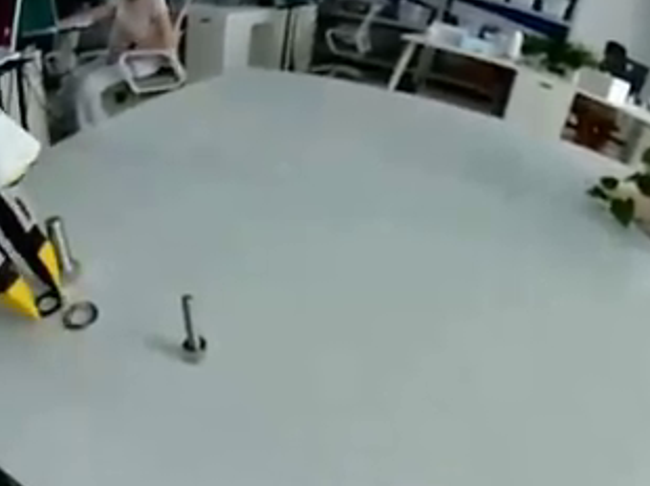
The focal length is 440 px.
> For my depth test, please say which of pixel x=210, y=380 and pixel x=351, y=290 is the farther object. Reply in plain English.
Of pixel x=210, y=380 and pixel x=351, y=290, the more distant from the viewpoint is pixel x=351, y=290.
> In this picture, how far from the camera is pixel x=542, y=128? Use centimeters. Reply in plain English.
In camera coordinates, pixel x=542, y=128 has a depth of 271.2 cm.
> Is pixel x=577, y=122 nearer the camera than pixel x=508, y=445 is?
no
